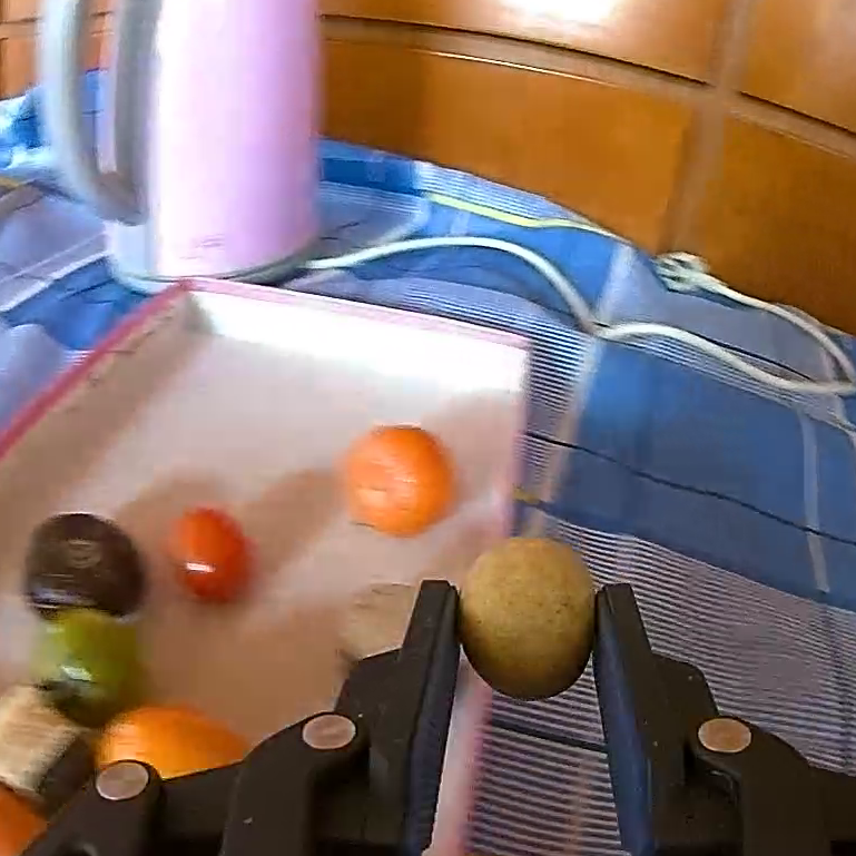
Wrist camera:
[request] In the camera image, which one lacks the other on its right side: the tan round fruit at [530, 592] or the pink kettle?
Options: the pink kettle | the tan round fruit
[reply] the tan round fruit
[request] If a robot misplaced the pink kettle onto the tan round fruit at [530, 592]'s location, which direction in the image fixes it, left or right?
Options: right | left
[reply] left
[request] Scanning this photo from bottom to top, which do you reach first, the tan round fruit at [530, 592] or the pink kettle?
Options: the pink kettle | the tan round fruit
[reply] the tan round fruit
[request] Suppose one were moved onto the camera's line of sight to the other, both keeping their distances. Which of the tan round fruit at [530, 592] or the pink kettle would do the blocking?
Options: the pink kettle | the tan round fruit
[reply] the tan round fruit
